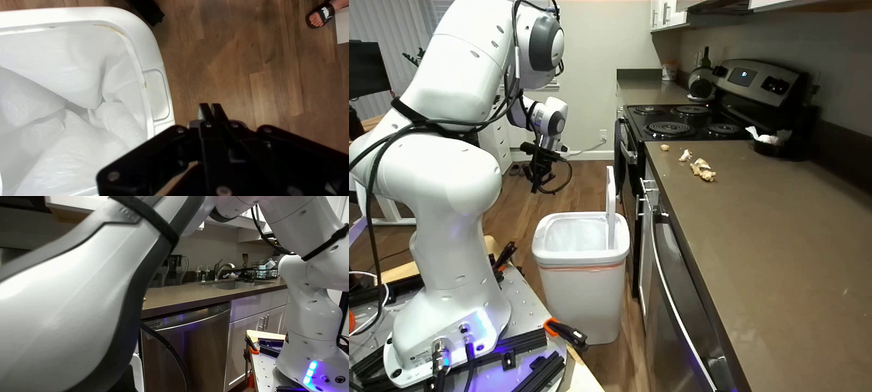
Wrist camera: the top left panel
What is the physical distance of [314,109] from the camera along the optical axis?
1225 millimetres

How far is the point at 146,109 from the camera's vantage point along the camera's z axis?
1.104 feet

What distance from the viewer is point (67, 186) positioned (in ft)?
0.98

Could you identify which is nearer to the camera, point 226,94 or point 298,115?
point 226,94

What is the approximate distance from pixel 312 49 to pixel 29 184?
4.686 ft

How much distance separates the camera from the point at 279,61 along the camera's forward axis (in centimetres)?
112.6

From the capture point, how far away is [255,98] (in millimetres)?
1091

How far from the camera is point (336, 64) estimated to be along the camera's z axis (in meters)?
1.26

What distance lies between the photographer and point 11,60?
0.901 feet

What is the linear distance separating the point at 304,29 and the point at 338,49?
30.6cm

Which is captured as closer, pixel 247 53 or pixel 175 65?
pixel 175 65

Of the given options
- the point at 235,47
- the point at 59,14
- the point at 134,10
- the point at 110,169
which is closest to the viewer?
the point at 110,169

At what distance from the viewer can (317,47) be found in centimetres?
120.1

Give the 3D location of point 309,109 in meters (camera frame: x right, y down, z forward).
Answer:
(0.808, 0.063, 1.211)

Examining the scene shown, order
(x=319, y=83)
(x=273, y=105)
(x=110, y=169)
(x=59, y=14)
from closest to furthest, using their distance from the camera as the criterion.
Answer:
(x=110, y=169) → (x=59, y=14) → (x=273, y=105) → (x=319, y=83)

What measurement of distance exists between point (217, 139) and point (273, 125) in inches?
45.99

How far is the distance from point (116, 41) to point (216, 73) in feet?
2.50

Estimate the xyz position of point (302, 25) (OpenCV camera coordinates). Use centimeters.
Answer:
(73.2, -42.5, 115.6)

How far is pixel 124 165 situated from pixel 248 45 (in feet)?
3.59

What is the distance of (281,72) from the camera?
3.721 feet

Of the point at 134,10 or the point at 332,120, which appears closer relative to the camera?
the point at 134,10

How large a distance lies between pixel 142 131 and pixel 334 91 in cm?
141.2

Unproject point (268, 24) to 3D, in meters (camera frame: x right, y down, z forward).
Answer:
(0.504, -0.406, 1.086)
